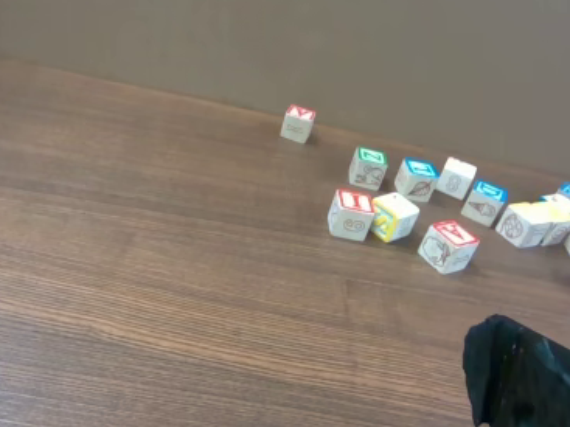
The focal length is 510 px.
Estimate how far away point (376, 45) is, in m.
0.585
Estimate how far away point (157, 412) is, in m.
0.264
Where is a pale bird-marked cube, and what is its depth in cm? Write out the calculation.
Position in the image: (446, 249)
Edge pixels: (427, 232), (468, 263)
Apparent span = sqrt((468 - 427)**2 + (263 - 232)**2) = 51 px
True span ~ 4.3 cm
Depth = focal length * true span / apparent span = 510 * 4.3 / 51 = 43.0 cm
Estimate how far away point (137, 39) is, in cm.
60.7
